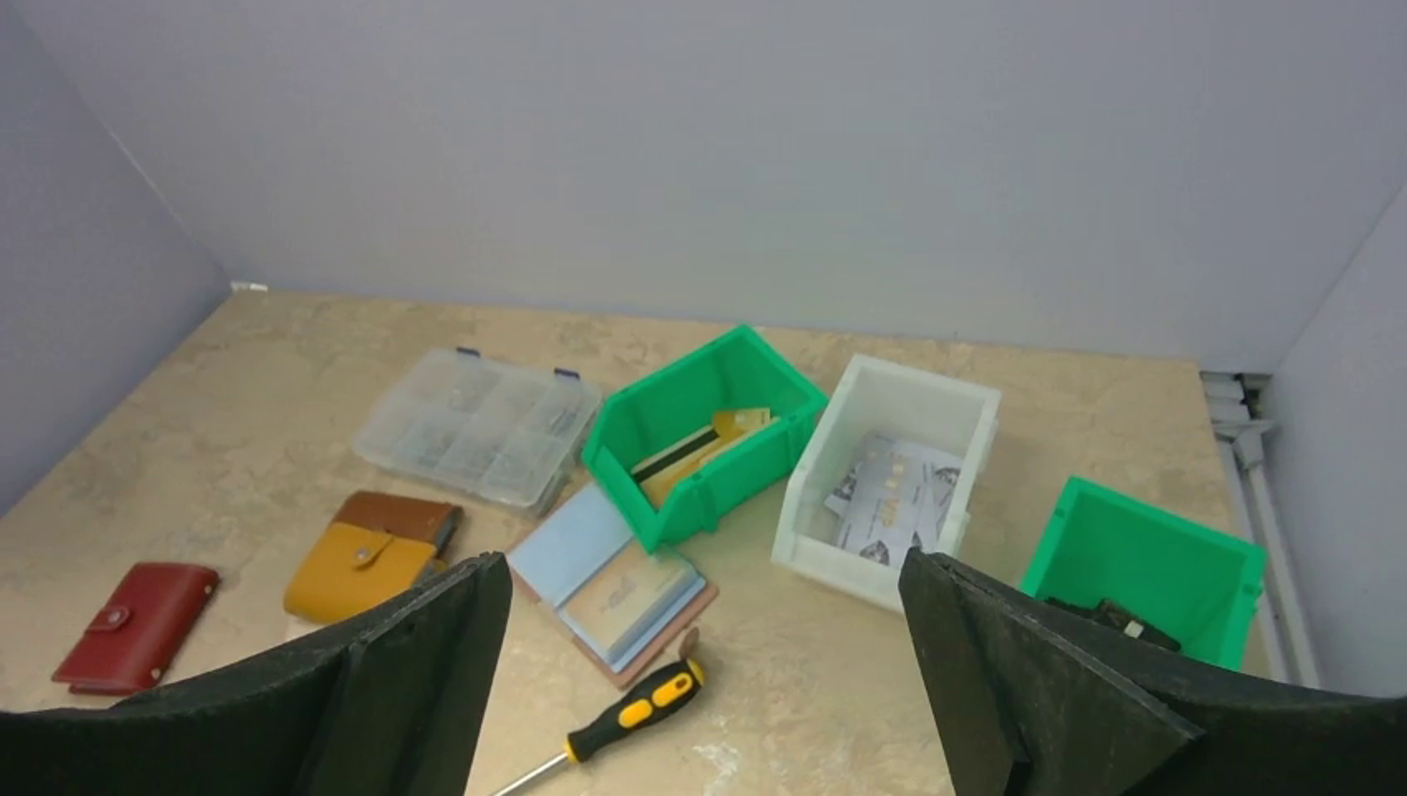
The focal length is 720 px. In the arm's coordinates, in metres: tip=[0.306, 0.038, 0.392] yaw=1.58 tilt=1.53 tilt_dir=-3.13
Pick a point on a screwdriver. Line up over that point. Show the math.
Screwdriver: at (666, 689)
Spot straight below the gripper: below the image
Error right in the image ≈ -0.083 m
Error up in the image ≈ 0.098 m
Image right, in the arm's axes = (cos(yaw), sin(yaw)) = (cos(1.58), sin(1.58)) = (-0.009, 1.000)
Image up, in the arm's axes = (-sin(yaw), cos(yaw)) = (-1.000, -0.009)
Move = error right × image right + error up × image up = -0.083 × (-0.009, 1.000) + 0.098 × (-1.000, -0.009) = (-0.097, -0.084) m
New position = tip + move = (0.306, 0.038) + (-0.097, -0.084) = (0.209, -0.046) m
Distance to move = √((-0.097)² + (-0.084)²) = 0.128 m
Lined up before moving (within 0.02 m)? 0.128 ≥ 0.02, so no
